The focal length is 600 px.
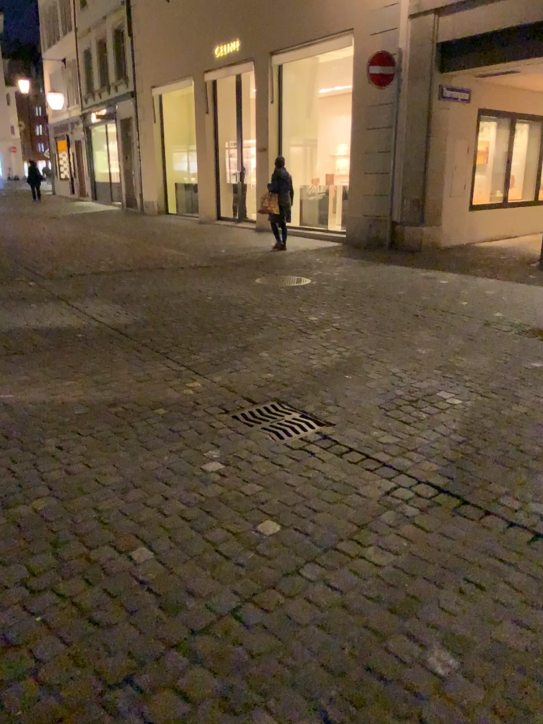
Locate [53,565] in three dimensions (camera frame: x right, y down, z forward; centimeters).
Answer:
(-74, 73, 206)

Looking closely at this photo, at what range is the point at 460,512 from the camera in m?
2.43

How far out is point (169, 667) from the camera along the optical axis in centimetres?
163

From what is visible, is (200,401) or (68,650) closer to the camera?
(68,650)

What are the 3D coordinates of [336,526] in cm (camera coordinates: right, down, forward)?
(26, 67, 232)

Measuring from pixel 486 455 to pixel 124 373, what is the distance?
2.39m

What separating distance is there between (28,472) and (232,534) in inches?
42.4

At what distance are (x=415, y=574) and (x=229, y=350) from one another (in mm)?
2782

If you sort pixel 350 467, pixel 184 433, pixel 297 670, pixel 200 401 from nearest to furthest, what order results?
pixel 297 670 → pixel 350 467 → pixel 184 433 → pixel 200 401

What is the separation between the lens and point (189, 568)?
2.05m

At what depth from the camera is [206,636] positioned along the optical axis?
1739 millimetres

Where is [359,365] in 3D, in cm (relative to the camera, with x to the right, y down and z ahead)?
(63, 8, 423)

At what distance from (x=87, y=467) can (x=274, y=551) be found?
42.7 inches

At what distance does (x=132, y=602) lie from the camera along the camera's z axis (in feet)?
6.15

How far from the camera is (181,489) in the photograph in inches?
102

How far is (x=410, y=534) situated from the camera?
7.44 feet

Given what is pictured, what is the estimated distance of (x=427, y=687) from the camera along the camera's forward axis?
1561mm

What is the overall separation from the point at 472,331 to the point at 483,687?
3732 millimetres

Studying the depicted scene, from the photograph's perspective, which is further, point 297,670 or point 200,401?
point 200,401

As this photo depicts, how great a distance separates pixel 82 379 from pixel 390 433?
2052mm

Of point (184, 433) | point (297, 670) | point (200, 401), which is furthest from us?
point (200, 401)

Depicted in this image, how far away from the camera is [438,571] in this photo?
2.05 m
